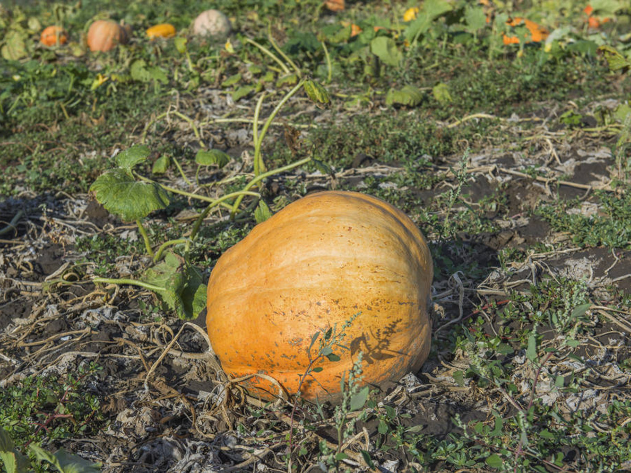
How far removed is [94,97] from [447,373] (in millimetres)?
4909

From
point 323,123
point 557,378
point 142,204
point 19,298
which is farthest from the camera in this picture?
point 323,123

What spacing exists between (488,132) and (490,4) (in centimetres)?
383

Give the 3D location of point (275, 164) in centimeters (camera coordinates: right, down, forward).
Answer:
(-33, -59, 522)

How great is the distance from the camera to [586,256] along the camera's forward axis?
3.75 m

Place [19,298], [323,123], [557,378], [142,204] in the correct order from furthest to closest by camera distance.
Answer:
[323,123] > [19,298] > [142,204] > [557,378]

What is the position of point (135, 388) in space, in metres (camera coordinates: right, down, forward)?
(-0.88, 0.75, 3.12)

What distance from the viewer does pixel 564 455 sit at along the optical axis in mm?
2538

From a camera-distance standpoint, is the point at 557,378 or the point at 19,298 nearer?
the point at 557,378

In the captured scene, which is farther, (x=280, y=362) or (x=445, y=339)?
(x=445, y=339)

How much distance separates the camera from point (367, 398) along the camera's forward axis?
111 inches

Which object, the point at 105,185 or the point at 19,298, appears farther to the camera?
the point at 19,298

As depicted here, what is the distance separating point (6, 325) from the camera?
372cm

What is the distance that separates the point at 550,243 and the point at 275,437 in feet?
7.30

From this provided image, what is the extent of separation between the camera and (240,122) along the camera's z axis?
603 centimetres

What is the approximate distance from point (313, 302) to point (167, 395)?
0.91 metres

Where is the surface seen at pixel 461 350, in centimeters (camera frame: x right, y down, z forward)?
(73, 57, 317)

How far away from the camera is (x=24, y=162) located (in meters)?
5.56

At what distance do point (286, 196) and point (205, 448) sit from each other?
1888 mm

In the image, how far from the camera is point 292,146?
4.02 m

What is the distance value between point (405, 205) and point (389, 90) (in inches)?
80.7

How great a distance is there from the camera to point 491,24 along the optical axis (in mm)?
7564

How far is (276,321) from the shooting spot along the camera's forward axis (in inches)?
107
